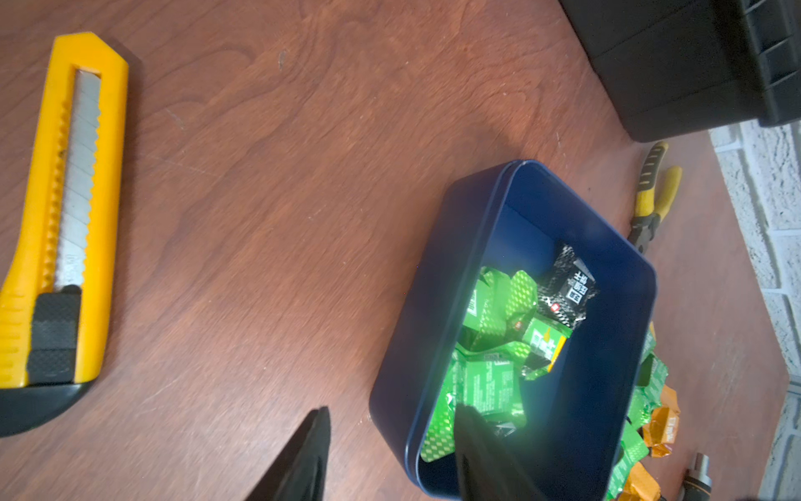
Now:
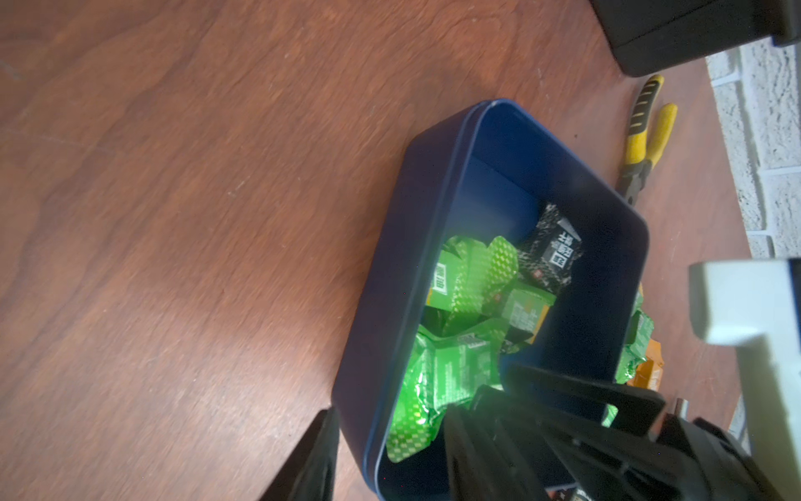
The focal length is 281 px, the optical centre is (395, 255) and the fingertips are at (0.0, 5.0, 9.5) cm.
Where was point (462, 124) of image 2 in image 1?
[497, 177]
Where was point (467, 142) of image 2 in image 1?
[501, 193]
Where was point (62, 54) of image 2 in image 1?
[213, 112]
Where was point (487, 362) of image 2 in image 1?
[510, 380]
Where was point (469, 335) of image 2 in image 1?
[494, 354]
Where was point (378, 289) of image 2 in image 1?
[419, 305]
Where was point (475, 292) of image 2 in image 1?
[499, 316]
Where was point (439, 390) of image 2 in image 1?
[468, 399]
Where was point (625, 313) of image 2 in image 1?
[636, 354]
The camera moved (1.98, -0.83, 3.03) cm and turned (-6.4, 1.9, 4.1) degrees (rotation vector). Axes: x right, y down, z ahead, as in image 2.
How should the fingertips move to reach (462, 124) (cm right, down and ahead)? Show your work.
Same point in image 1: (497, 177)
Lens distortion: small
Without the rotation = (497, 177) rotated by (6.4, -1.9, -4.1) degrees = (483, 136)
Disparity in x = 483 - 462 = 21 px
Pixels from centre = 483 - 395 = 88 px
Depth = (focal length * move right - pixels from centre * move ahead) / disparity = (281 * 1.98 - 88 * 3.03) / 21 = (556.38 - 266.64) / 21 = 289.74 / 21 = 13.8 cm
Right of the camera: about 3.3 cm
Down from the camera: about -6.0 cm
Offset = (right, down, depth) - fingertips = (3.3, -6.0, 13.8) - (0.0, 5.0, 9.5) = (3.3, -11.0, 4.3) cm
Would the fingertips close on that exact spot? no
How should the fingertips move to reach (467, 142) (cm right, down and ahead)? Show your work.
Same point in image 1: (501, 193)
Lens distortion: small
Without the rotation = (501, 193) rotated by (6.4, -1.9, -4.1) degrees = (488, 153)
Disparity in x = 488 - 467 = 21 px
Pixels from centre = 488 - 395 = 93 px
Depth = (focal length * move right - pixels from centre * move ahead) / disparity = (281 * 1.98 - 93 * 3.03) / 21 = (556.38 - 281.79) / 21 = 274.59 / 21 = 13.1 cm
Right of the camera: about 3.3 cm
Down from the camera: about -4.9 cm
Offset = (right, down, depth) - fingertips = (3.3, -4.9, 13.1) - (0.0, 5.0, 9.5) = (3.3, -9.9, 3.6) cm
Would the fingertips close on that exact spot? no
